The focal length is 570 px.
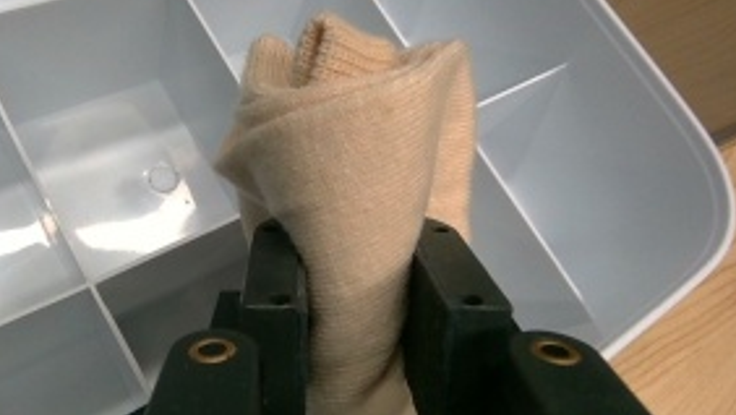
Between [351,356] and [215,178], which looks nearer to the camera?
[351,356]

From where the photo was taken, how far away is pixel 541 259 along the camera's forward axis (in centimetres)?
18.4

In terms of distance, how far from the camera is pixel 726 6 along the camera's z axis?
0.39m

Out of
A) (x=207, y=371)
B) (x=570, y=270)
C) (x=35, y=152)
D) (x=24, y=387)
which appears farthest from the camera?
(x=570, y=270)

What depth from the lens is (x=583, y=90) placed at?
8.67 inches

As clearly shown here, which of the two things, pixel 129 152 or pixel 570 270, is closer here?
pixel 129 152

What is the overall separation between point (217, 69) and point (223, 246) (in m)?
0.05

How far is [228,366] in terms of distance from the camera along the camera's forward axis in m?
0.06

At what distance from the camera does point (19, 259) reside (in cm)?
16.8

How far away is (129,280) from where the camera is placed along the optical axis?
138mm

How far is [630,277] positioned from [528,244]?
41 mm

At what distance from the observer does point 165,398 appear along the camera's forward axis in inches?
2.27

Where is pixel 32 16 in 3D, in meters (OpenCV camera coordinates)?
(-0.093, -0.053, 0.148)

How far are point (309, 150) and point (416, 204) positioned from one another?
20mm

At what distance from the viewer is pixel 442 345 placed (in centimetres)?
7.7

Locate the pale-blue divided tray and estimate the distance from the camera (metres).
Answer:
[643, 178], 0.212 metres

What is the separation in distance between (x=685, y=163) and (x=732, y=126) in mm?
172

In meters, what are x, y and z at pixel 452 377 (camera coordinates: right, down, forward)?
(0.011, 0.022, 0.076)
